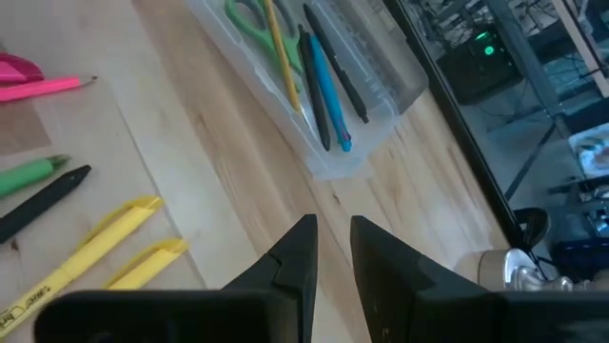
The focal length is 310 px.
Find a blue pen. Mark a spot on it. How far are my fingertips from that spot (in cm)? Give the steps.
Where the fingertips would meet: at (335, 227), depth ≈ 10.9 cm
Blue pen: at (324, 79), depth ≈ 32.2 cm
Ahead = object depth - fingertip depth = 32.2 - 10.9 = 21.3 cm
Right of the fingertips ≈ 1.0 cm
Down from the fingertips ≈ -11.7 cm
Distance = √(ahead² + right² + down²) = √(21.3² + 1.0² + (-11.7)²) = 24.3 cm
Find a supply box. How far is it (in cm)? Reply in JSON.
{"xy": [377, 60], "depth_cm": 42.5}
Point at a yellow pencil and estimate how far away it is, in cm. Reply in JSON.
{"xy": [273, 25], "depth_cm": 29.9}
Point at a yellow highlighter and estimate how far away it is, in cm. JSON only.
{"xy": [153, 260], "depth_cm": 18.6}
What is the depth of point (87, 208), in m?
0.183
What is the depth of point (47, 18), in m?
0.204
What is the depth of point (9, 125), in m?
0.174
